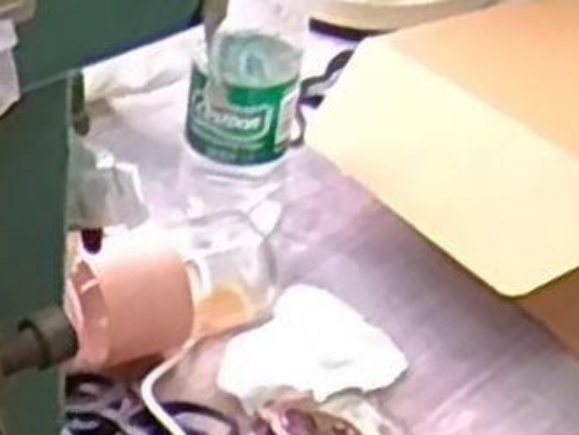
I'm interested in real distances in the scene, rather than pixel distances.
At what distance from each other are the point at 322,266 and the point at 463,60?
34.1cm

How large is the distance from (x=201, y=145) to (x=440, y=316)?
17.4 cm

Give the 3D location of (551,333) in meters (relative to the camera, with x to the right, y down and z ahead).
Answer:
(0.150, 0.066, 0.780)

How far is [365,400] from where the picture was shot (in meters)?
0.719

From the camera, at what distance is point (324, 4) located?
106.4cm

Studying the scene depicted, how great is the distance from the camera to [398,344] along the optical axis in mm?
753

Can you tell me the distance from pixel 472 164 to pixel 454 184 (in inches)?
0.59

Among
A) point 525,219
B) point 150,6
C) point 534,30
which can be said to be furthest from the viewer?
point 534,30

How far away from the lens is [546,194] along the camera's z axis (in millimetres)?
746

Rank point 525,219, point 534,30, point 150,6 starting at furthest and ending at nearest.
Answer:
point 534,30 → point 525,219 → point 150,6

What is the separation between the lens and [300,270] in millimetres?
816

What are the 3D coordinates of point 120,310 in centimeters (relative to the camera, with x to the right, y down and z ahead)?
(-8.7, 4.8, 67.5)

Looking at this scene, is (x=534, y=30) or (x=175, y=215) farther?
(x=534, y=30)

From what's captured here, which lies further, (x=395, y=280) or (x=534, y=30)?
(x=534, y=30)

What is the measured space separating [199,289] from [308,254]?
3.37 inches

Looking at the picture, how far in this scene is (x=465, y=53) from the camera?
1073mm

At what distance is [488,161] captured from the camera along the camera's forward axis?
770 mm

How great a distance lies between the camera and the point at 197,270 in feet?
2.551

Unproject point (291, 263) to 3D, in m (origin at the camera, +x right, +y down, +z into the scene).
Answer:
(0.001, 0.028, 0.819)

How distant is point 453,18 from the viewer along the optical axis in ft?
3.440

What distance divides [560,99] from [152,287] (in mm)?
513

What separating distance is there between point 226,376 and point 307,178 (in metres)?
0.223
